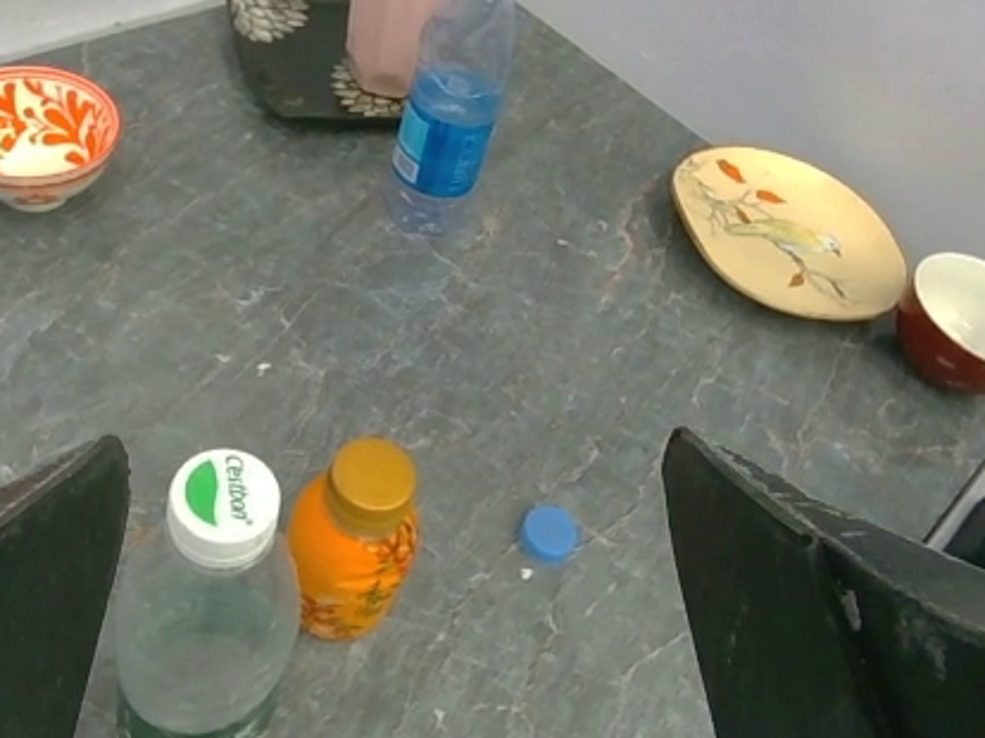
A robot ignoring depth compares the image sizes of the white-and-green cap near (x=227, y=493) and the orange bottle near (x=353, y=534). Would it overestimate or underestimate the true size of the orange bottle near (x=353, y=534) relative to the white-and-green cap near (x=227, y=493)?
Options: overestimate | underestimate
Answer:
underestimate
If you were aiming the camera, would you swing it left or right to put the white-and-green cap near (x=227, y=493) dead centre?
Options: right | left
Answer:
left
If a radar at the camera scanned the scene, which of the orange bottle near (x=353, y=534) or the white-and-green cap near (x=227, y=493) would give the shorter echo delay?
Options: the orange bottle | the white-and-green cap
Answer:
the white-and-green cap
